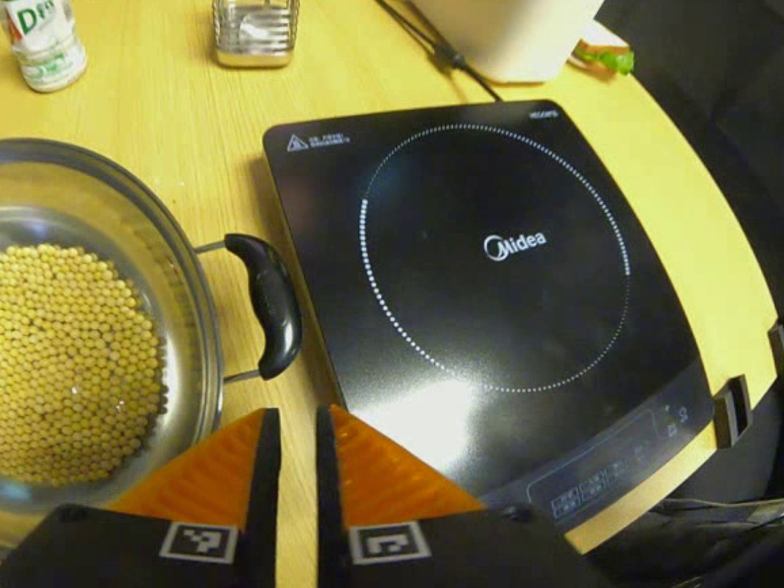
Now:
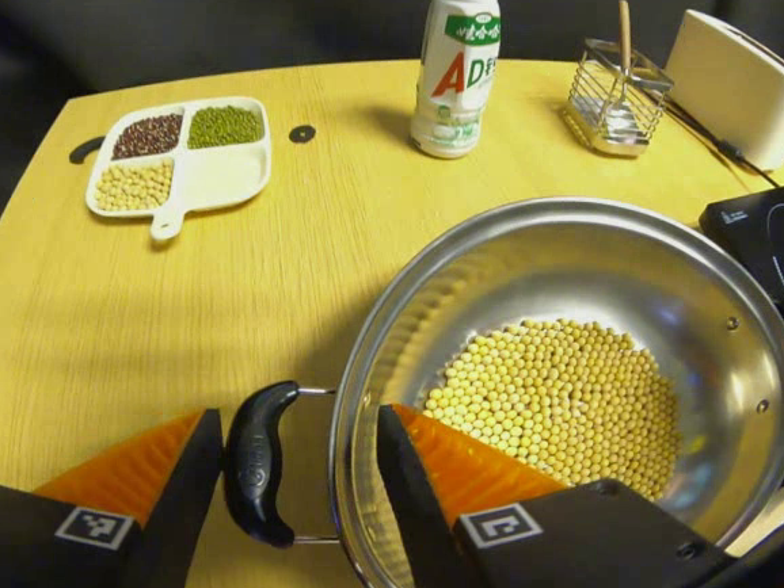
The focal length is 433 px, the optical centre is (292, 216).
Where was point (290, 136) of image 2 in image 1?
out of view
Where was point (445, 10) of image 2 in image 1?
out of view
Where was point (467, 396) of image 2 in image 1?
out of view
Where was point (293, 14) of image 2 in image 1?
out of view
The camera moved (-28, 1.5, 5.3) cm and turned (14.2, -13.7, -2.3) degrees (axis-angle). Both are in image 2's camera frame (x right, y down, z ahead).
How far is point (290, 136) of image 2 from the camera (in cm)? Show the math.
Same point in image 1: out of view, so can't triangulate
Depth ≈ 40.2 cm
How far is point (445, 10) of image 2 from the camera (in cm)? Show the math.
Same point in image 1: out of view, so can't triangulate
Depth ≈ 27.3 cm
